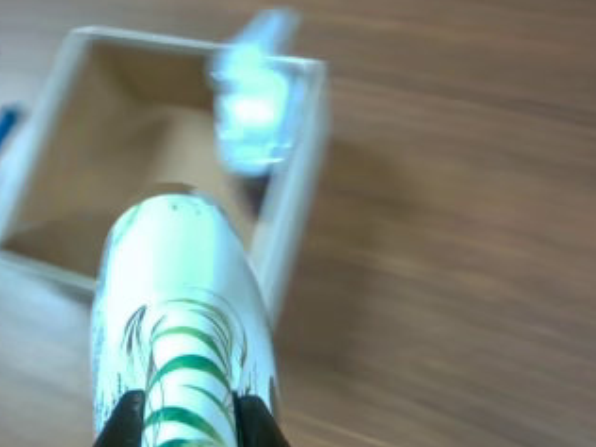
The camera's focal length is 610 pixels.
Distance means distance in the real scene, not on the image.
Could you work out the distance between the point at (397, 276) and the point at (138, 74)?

25.4 centimeters

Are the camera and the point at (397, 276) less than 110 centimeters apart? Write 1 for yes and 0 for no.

1

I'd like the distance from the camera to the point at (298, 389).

44.5 centimeters

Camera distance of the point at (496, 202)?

47.7 centimeters

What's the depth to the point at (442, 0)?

53.5 centimeters

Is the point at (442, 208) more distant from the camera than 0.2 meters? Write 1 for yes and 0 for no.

1

